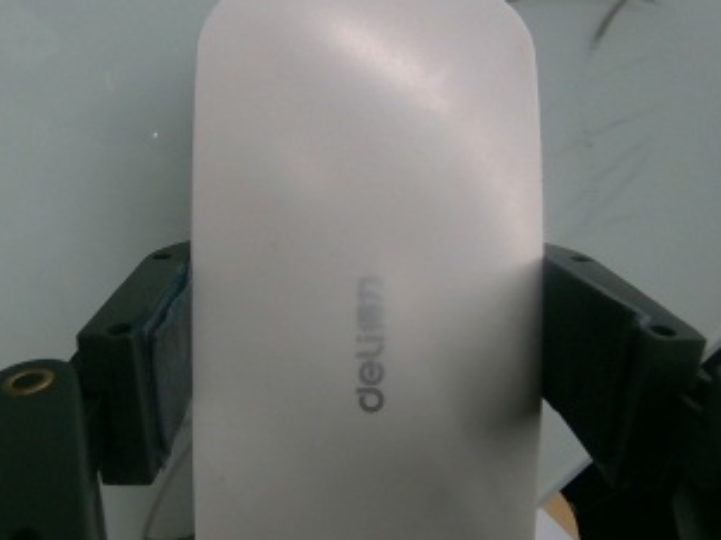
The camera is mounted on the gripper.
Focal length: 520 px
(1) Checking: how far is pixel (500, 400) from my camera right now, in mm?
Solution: 93 mm
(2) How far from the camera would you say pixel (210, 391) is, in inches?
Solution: 3.5 in
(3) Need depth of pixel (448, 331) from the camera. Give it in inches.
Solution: 3.6 in
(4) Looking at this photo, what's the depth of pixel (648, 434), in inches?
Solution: 3.0 in
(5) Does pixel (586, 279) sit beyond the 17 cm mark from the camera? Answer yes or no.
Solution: no
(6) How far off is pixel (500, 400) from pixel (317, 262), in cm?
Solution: 4.0 cm
